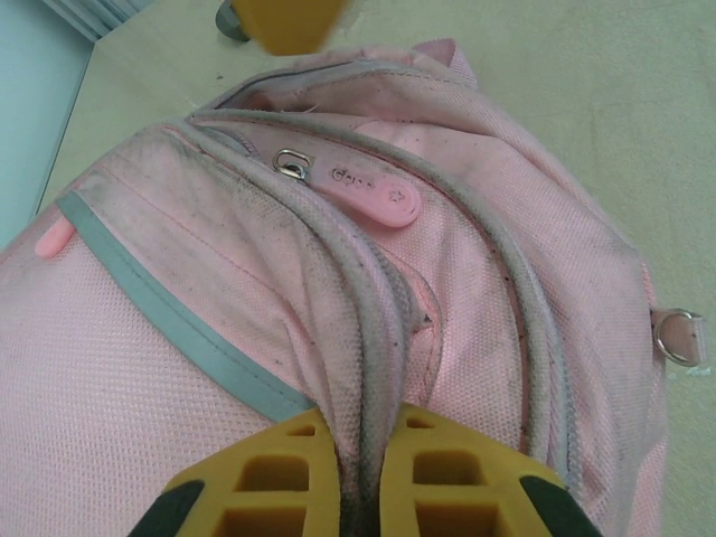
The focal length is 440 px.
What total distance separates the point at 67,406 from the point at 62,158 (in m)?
0.472

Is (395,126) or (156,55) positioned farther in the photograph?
(156,55)

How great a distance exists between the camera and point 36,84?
577 millimetres

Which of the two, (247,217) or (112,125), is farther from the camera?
(112,125)

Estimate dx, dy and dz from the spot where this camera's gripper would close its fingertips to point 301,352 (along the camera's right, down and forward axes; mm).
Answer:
(-12, -15, 4)

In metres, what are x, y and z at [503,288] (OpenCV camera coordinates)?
(0.035, 0.005, 0.100)

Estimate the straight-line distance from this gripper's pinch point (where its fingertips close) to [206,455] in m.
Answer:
0.039

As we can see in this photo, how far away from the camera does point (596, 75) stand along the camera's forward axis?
0.219m

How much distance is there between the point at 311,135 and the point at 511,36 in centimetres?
17.9

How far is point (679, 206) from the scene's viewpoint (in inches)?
7.03

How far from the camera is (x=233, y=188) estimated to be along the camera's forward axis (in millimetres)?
121

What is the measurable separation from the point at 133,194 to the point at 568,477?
0.157m

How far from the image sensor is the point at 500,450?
0.070m

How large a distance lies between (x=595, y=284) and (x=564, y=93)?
158 mm

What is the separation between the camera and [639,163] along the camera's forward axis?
0.633 ft

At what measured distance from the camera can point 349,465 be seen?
0.233ft

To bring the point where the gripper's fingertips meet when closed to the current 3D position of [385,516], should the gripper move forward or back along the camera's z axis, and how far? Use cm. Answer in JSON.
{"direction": "back", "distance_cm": 3.8}

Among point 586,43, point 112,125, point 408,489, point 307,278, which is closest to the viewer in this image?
point 408,489

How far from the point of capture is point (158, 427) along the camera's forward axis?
0.366 ft

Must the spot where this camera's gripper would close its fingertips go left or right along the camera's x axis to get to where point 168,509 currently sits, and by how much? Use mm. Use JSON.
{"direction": "left", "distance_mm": 25}

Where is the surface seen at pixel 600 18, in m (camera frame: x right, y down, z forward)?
(0.133, -0.133, 0.232)

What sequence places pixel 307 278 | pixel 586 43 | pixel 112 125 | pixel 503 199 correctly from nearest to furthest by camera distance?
pixel 307 278 → pixel 503 199 → pixel 586 43 → pixel 112 125

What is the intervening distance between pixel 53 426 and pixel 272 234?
0.088 metres

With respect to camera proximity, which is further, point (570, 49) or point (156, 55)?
point (156, 55)

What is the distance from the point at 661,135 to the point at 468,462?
0.638 feet

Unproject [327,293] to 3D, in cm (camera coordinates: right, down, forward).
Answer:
(-0.5, 0.6, 9.0)

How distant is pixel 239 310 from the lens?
0.367 ft
